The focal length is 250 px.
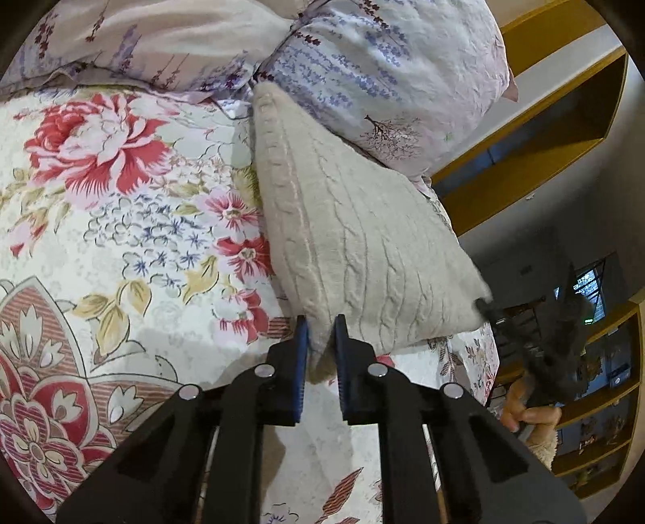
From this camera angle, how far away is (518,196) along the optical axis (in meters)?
1.183

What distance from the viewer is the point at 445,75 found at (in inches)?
9.70

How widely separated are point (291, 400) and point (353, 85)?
31.8 centimetres

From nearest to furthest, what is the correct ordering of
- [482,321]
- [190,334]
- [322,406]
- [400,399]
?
[400,399], [190,334], [322,406], [482,321]

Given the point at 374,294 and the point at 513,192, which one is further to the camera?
the point at 513,192

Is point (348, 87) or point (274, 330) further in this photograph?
point (348, 87)

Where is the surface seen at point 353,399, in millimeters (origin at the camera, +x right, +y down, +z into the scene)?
(10, 42, 67)

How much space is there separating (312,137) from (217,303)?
12.5cm

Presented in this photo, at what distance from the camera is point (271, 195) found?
14.1 cm

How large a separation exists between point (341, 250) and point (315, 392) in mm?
84

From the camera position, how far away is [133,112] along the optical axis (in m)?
0.123

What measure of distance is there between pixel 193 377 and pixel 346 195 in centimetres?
12.9

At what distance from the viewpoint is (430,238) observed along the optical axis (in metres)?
0.223

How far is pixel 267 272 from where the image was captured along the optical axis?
0.155 meters

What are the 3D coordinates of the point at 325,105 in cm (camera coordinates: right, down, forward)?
(0.6, -19.2, 25.9)

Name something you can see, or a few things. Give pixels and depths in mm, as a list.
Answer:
- beige sweater [355,242]: 131 mm
- flowered bedsheet [121,226]: 95 mm

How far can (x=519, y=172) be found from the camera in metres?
1.149

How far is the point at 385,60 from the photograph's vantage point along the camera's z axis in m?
0.218
